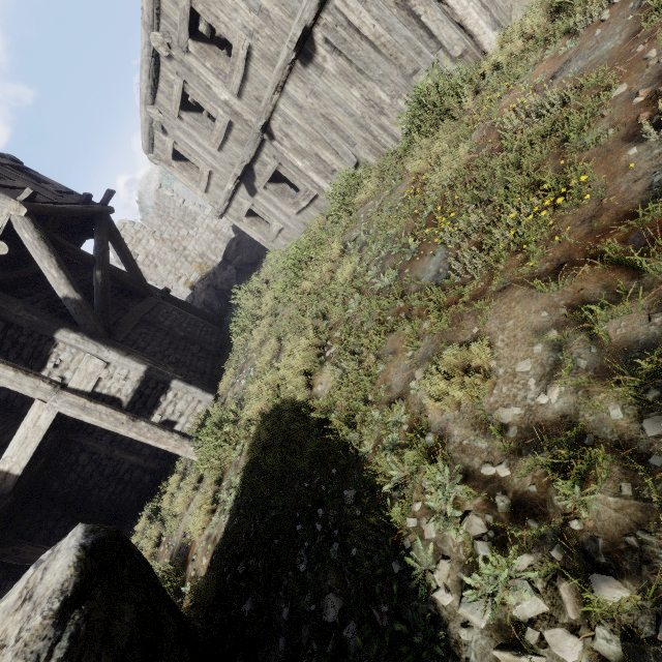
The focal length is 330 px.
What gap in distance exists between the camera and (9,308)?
7.58 metres

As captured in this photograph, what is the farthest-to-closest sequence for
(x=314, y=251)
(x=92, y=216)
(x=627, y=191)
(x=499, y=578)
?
(x=92, y=216) → (x=314, y=251) → (x=627, y=191) → (x=499, y=578)

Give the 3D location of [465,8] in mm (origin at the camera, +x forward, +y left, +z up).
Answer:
(4781, -1950, 4654)

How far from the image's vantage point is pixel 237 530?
3.97 meters

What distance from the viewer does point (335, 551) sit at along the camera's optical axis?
2570 millimetres

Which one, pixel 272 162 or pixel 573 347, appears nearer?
pixel 573 347

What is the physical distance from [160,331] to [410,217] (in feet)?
30.4

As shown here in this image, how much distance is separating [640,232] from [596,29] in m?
2.97

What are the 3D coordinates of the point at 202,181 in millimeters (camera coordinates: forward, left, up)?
(10930, 4252, 4935)

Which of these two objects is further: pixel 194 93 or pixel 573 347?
pixel 194 93

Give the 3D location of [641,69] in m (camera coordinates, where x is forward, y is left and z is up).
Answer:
(2.57, -2.42, 2.03)

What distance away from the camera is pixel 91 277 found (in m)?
11.4

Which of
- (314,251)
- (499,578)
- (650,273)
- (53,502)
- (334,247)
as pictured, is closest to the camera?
(499,578)

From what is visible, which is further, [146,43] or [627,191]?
[146,43]

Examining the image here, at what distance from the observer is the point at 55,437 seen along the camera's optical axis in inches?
325

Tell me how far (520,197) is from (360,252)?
9.93 feet

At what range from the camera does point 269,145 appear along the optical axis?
27.9 ft

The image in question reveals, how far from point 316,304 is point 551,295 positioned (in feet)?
14.1

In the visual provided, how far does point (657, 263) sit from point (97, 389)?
34.7ft

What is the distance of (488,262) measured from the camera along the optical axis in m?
2.82

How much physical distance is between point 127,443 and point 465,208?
10.1 m

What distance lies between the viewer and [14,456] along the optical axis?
6.43 m

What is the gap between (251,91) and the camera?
291 inches
